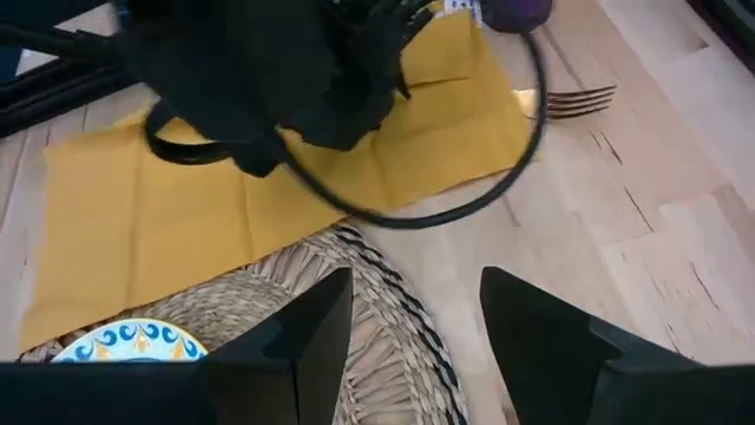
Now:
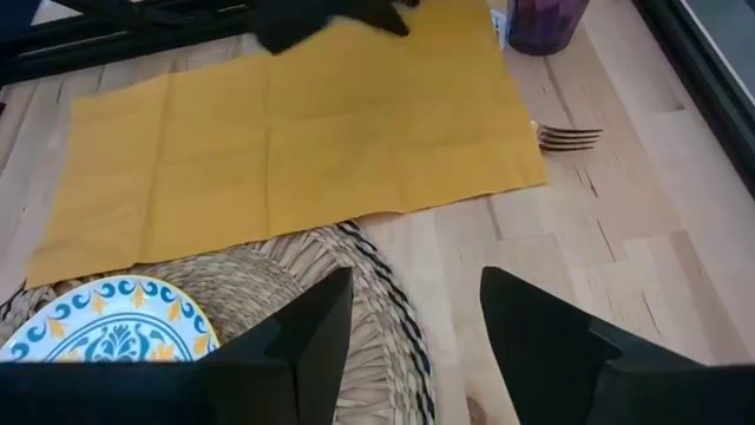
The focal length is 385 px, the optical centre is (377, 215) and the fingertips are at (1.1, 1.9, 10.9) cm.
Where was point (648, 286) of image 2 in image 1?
[696, 255]
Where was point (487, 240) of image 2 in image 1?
[503, 228]
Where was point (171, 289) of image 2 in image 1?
[171, 329]
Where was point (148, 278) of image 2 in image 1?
[147, 320]
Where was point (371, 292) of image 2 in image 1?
[382, 303]
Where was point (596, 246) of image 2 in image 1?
[627, 217]
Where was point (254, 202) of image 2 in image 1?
[234, 227]
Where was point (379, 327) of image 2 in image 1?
[395, 342]
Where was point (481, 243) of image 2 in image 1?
[497, 233]
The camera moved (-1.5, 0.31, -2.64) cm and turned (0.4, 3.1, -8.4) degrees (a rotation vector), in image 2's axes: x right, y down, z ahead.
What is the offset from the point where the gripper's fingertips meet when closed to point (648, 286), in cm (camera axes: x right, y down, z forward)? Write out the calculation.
Match in image 1: (696, 255)
Lens distortion: small
Corrected for the turn = (696, 255) rotated by (-0.4, -3.1, 8.4) degrees = (654, 299)
Parallax in y = 299 - 286 = 13 px
Pixels from centre = 299 - 215 = 84 px
Depth = (focal length * move down - pixels from centre * move ahead) / parallax = (385 * 0.31 - 84 * (-2.64)) / 13 = (119.35 - (-221.76)) / 13 = 341.11 / 13 = 26.2 cm
Right of the camera ≈ 18.7 cm
Down from the camera ≈ 4.9 cm
From the fingertips = (right, down, depth) - fingertips = (18.7, 4.9, 26.2) - (1.1, 1.9, 10.9) = (17.6, 3.0, 15.3) cm
If I closed now, would that point be between the fingertips? no
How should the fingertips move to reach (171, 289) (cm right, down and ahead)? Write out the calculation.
Match in image 1: (171, 329)
Lens distortion: small
Corrected for the turn = (171, 329) rotated by (-0.4, -3.1, 8.4) degrees = (128, 302)
Parallax in x = 128 - 171 = -43 px
Pixels from centre = 128 - 377 = -249 px
Depth = (focal length * move right - pixels from centre * move ahead) / parallax = (385 * (-1.5) - (-249) * (-2.64)) / (-43) = (-577.5 - 657.36) / (-43) = -1234.86 / (-43) = 28.7 cm
Right of the camera = (x - centre x) * depth / focal length = (171 - 377) * 28.7 / 385 = -15.4 cm
Down from the camera = (y - centre y) * depth / focal length = (289 - 215) * 28.7 / 385 = 5.5 cm
From the fingertips = (right, down, depth) - fingertips = (-15.4, 5.5, 28.7) - (1.1, 1.9, 10.9) = (-16.5, 3.6, 17.8) cm
If I closed now, would that point be between the fingertips? no
